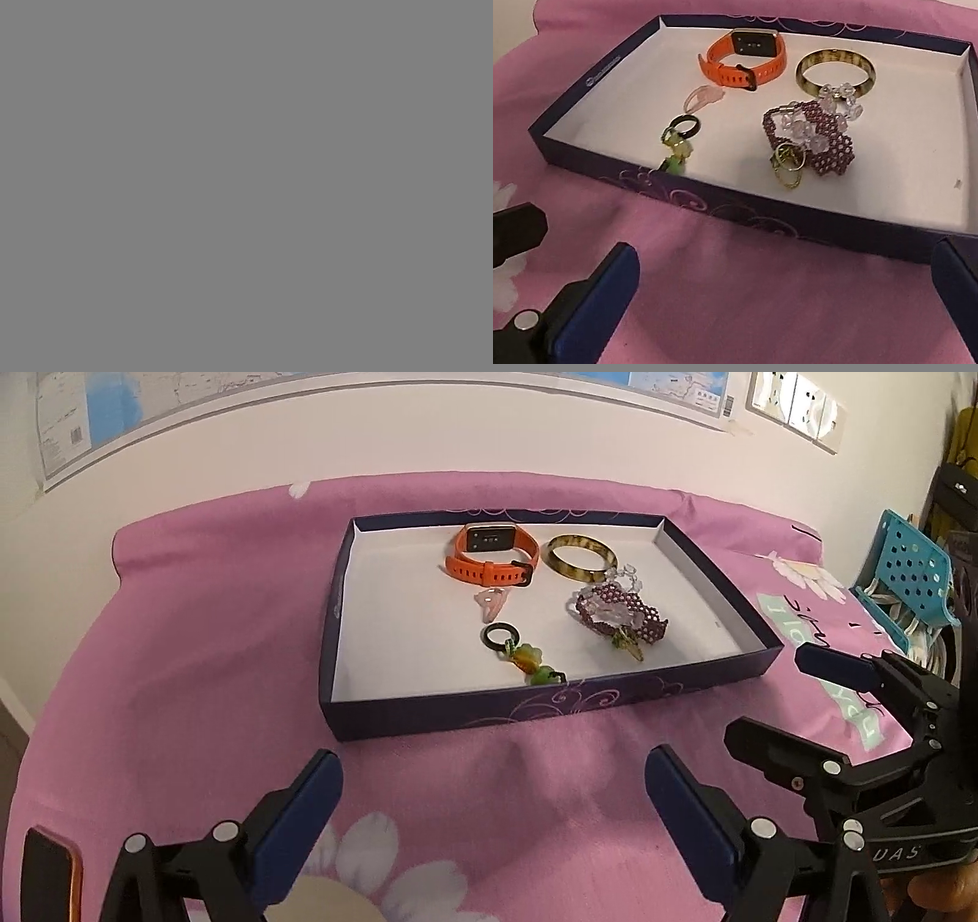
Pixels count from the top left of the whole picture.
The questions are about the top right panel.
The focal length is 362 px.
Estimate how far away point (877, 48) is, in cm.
28.6
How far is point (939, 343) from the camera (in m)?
0.13
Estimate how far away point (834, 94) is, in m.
0.23
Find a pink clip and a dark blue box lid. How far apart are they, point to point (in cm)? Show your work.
Pink clip: at (703, 97), depth ≈ 26.5 cm
Dark blue box lid: at (758, 208), depth ≈ 17.0 cm
Offset in the image plane ≈ 8.1 cm
Depth offset = 26.5 − 17.0 = 9.5 cm
Distance = √(offset in the image plane² + depth offset²) = √(8.1² + 9.5²) = 12.5 cm
